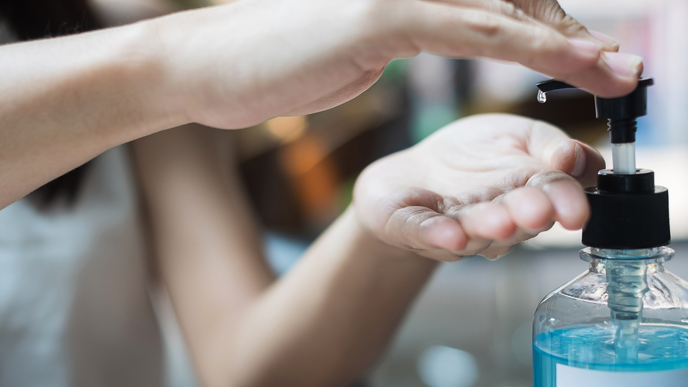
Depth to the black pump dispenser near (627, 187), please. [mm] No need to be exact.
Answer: 399 mm
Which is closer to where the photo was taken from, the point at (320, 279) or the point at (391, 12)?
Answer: The point at (391, 12)
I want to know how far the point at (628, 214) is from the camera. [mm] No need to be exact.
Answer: 397 mm
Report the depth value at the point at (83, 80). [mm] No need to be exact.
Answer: 397 mm
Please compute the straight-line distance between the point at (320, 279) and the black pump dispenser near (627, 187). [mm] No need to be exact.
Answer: 229 mm
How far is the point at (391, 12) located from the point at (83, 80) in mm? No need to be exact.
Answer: 123 mm
